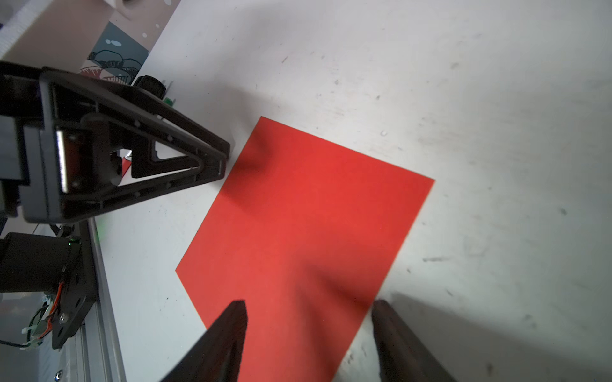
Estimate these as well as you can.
From the camera's viewpoint, the closer of pixel (209,21) and pixel (86,362) is pixel (86,362).
Along the camera's viewing axis, pixel (520,327) is 76 mm out.
Of the pair pixel (546,207) and pixel (383,145), the one farther out is pixel (383,145).
Relative to the camera, pixel (119,335) is deeper than pixel (551,17) by 101 mm.
